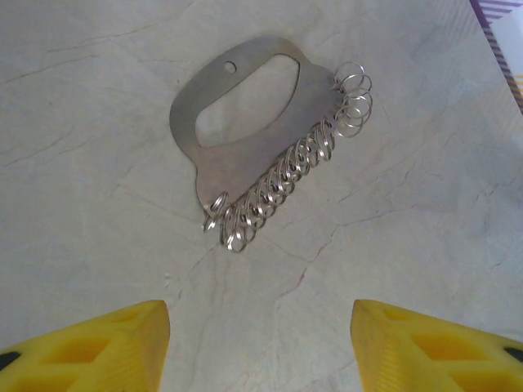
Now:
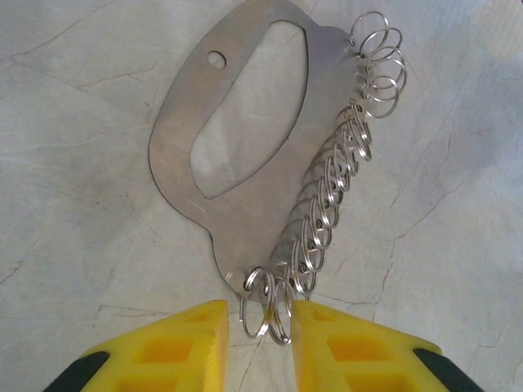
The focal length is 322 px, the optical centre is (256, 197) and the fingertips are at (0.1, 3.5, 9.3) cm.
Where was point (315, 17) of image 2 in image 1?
[310, 58]
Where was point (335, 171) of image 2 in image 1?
[295, 157]
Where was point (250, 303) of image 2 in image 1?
[213, 221]
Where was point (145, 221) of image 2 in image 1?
[158, 147]
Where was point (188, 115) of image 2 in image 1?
[201, 94]
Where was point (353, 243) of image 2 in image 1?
[301, 214]
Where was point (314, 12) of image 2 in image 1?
[310, 54]
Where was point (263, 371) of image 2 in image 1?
[210, 268]
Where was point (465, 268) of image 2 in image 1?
[397, 270]
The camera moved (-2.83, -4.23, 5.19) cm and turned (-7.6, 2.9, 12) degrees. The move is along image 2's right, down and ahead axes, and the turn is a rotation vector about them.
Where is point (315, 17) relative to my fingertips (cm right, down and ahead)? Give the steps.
Same point in image 1: (310, 58)
Lens distortion: small
With the camera's turn undone = (310, 58) rotated by (7.6, -2.9, -12) degrees = (260, -2)
Shift in x = 260 - 315 = -55 px
Pixels from centre = 260 - 256 = 4 px
Depth = (focal length · move right - pixels from centre · move ahead) / shift = (322 · (-2.83) - 4 · 5.19) / (-55) = (-911.26 - 20.76) / (-55) = -932.02 / (-55) = 16.9 cm
Right of the camera = (x - centre x) · depth / focal length = (315 - 256) · 16.9 / 322 = 3.1 cm
Down from the camera = (y - centre y) · depth / focal length = (17 - 197) · 16.9 / 322 = -9.4 cm
Offset = (right, down, depth) - fingertips = (3.1, -9.4, 16.9) - (0.1, 3.5, 9.3) = (3.0, -12.9, 7.6) cm
Between the fingers? no
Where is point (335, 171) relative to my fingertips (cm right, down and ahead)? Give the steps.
Same point in image 1: (295, 157)
Lens distortion: small
With the camera's turn undone = (295, 157) rotated by (7.6, -2.9, -12) degrees = (266, 107)
Shift in x = 266 - 335 = -69 px
Pixels from centre = 266 - 256 = 10 px
Depth = (focal length · move right - pixels from centre · move ahead) / shift = (322 · (-2.83) - 10 · 5.19) / (-69) = (-911.26 - 51.9) / (-69) = -963.16 / (-69) = 14.0 cm
Right of the camera = (x - centre x) · depth / focal length = (335 - 256) · 14.0 / 322 = 3.4 cm
Down from the camera = (y - centre y) · depth / focal length = (171 - 197) · 14.0 / 322 = -1.1 cm
Offset = (right, down, depth) - fingertips = (3.4, -1.1, 14.0) - (0.1, 3.5, 9.3) = (3.3, -4.6, 4.7) cm
Between the fingers? no
